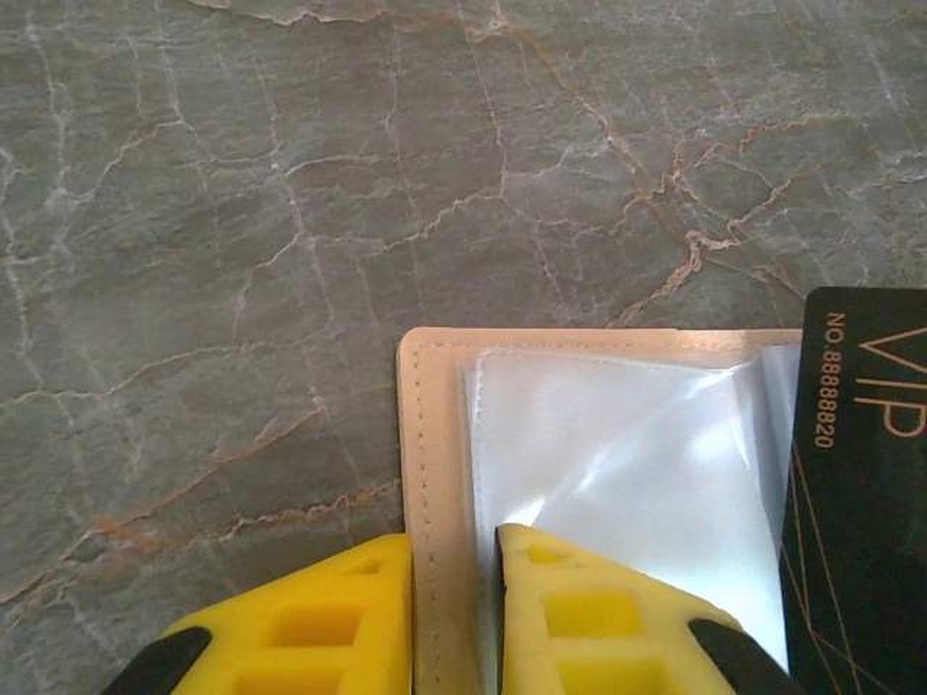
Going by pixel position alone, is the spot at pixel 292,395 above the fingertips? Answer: yes
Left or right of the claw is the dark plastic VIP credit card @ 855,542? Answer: right
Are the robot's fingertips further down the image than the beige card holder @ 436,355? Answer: yes
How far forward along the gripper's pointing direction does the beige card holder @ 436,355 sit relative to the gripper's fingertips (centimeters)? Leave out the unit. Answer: 2.5
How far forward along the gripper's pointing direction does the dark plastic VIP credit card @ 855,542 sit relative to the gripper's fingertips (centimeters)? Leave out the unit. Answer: 0.6
